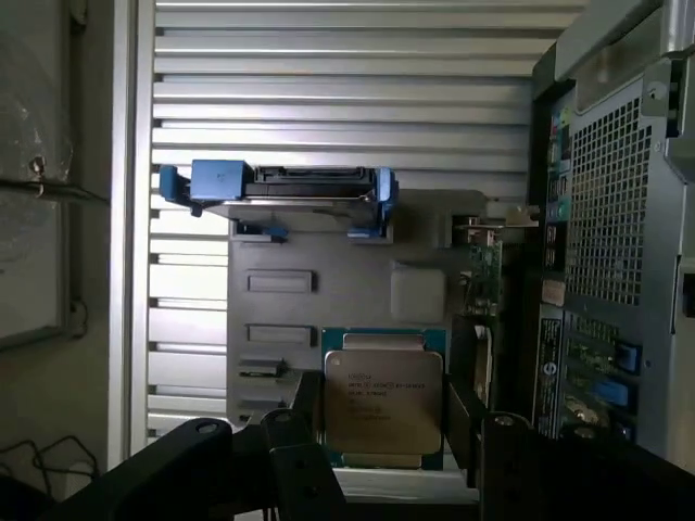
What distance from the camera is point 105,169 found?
121.3 cm

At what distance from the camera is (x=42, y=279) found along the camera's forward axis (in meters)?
1.143

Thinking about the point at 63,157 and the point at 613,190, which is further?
the point at 63,157

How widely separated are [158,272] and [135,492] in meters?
0.337

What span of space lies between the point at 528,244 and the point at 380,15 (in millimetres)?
229

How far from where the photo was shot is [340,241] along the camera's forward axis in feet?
1.189

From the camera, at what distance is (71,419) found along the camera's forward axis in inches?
49.68

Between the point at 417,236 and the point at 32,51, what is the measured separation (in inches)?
50.44

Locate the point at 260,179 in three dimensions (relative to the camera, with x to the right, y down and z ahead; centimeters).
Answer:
(-4.4, -4.4, 21.7)

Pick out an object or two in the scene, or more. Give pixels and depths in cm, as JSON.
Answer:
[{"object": "cpu", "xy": [382, 401], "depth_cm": 13.7}, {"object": "grey holder plate", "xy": [358, 272], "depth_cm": 36.2}]

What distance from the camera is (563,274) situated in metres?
0.304

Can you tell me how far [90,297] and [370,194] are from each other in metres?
1.279

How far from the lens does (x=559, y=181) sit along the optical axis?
0.317m

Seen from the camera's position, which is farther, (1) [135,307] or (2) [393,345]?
(1) [135,307]

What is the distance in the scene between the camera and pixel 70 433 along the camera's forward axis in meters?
1.266

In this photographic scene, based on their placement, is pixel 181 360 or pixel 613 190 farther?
pixel 181 360

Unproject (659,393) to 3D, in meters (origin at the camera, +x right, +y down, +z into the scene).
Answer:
(0.145, 0.059, 0.196)

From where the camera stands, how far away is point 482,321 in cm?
29.3
